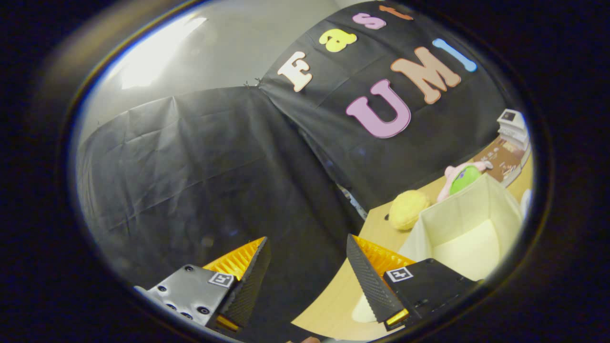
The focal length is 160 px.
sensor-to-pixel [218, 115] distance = 81.4 centimeters
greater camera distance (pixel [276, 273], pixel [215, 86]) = pixel [215, 86]
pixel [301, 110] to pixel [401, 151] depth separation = 24.4 centimeters
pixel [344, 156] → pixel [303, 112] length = 46.2 centimeters
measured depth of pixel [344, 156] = 99.3 centimeters
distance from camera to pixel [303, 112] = 101.5 centimeters
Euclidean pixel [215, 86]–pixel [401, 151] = 155.3 centimeters
